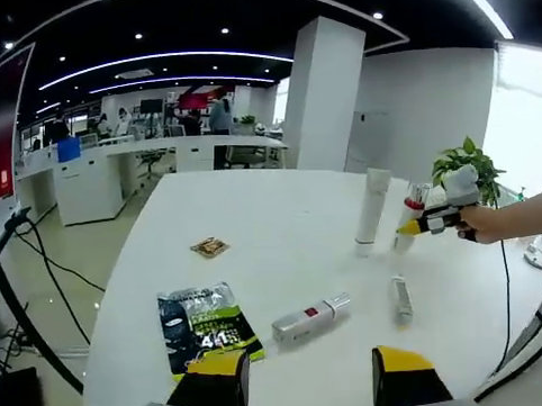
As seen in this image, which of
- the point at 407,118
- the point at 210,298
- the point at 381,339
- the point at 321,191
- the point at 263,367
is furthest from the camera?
the point at 407,118

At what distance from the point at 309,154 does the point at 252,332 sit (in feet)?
9.186

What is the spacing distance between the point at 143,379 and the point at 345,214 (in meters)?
0.654

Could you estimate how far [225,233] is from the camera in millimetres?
537

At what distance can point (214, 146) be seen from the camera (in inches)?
91.54

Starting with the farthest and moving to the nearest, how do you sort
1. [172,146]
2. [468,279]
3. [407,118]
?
1. [407,118]
2. [172,146]
3. [468,279]

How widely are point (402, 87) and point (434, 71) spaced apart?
58.6 centimetres

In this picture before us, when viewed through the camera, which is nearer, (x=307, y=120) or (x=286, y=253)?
(x=286, y=253)

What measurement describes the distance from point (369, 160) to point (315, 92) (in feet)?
4.626

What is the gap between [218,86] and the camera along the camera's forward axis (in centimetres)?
603.6

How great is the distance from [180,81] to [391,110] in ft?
18.295

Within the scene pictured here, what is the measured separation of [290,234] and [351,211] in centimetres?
27.5

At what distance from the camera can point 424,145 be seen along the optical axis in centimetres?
246.1

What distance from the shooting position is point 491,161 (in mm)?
762

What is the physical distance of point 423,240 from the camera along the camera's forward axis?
22.42 inches

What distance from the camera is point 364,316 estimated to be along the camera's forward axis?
0.998 ft

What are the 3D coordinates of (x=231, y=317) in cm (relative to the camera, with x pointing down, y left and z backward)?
(15.4, 5.9, -29.7)

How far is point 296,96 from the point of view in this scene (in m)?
2.857

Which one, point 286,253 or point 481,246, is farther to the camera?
point 481,246

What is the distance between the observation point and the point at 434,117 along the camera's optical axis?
228.1cm

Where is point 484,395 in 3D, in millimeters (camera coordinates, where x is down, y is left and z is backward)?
(238, -270, -130)

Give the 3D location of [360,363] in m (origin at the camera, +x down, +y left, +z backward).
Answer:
(0.194, -0.105, -0.225)

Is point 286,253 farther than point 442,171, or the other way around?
point 442,171
